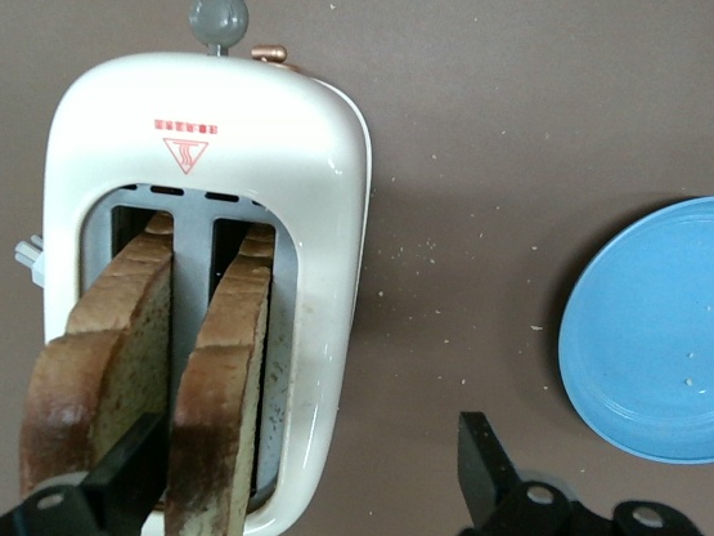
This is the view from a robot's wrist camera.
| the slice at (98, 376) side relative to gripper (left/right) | Left |
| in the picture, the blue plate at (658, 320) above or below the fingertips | Above |
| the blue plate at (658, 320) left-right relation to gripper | Right |
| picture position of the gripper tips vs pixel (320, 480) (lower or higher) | Higher |
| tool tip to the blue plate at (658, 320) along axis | 7.6 in |
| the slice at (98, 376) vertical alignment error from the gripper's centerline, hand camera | 0.9 in up |
